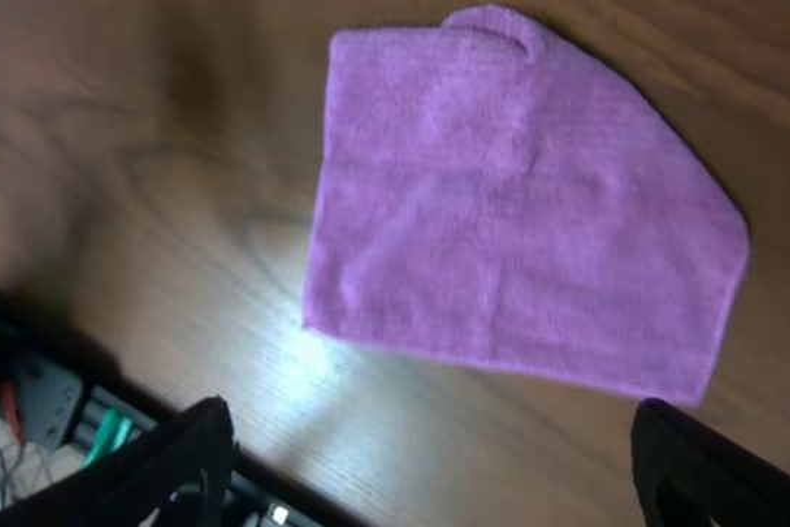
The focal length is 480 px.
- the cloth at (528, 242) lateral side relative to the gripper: Right.
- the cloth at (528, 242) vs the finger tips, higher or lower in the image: Higher.
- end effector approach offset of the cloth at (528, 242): 9.0 in.
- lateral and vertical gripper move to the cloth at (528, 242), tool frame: Right: 2.7 in, down: 2.0 in.
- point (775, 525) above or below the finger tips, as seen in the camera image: Below.
